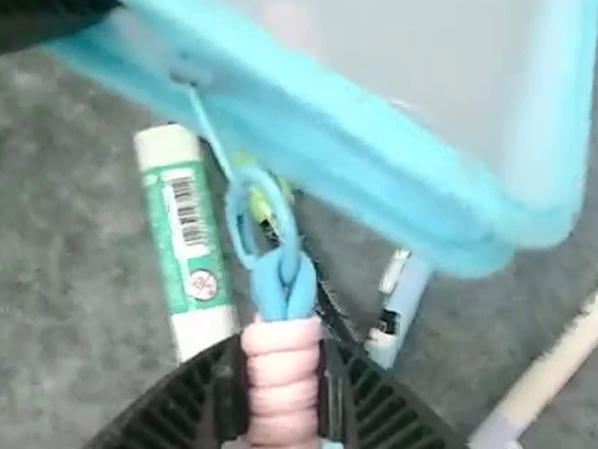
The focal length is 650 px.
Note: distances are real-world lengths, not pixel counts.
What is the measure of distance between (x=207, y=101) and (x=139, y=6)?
0.03 metres

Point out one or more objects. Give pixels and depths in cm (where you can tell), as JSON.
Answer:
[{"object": "zip cord", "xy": [275, 267]}, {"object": "glue stick", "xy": [184, 237], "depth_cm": 21.8}]

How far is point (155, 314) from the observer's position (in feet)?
0.72

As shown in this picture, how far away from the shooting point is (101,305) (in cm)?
21.7

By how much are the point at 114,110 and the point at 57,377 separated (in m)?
0.09

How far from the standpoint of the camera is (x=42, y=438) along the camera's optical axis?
21.1cm

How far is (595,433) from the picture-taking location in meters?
0.24

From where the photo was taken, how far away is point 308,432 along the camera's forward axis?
0.12 m

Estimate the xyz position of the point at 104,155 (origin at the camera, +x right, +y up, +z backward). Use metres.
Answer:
(-0.064, 0.023, -0.221)

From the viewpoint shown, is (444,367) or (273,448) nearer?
(273,448)

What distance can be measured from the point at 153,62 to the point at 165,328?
0.320 ft

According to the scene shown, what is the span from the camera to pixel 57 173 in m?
0.22

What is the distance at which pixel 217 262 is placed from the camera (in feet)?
0.72

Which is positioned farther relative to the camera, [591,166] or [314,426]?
[591,166]

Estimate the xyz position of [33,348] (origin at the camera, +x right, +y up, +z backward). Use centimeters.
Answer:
(-8.5, -4.0, -21.3)

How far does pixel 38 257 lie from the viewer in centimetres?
21.5

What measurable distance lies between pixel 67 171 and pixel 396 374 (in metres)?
0.13

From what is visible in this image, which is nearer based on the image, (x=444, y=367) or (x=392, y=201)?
(x=392, y=201)
